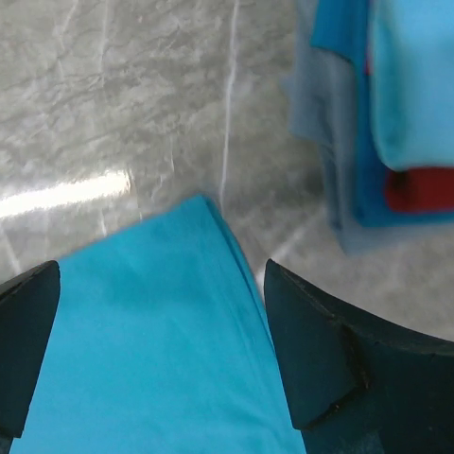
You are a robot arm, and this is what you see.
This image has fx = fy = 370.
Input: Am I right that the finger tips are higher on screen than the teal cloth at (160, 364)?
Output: yes
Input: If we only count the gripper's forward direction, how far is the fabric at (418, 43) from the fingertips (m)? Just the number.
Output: 0.05
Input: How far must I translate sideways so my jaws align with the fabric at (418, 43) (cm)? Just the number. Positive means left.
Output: -9
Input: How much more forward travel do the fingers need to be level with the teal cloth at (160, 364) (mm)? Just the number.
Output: 5
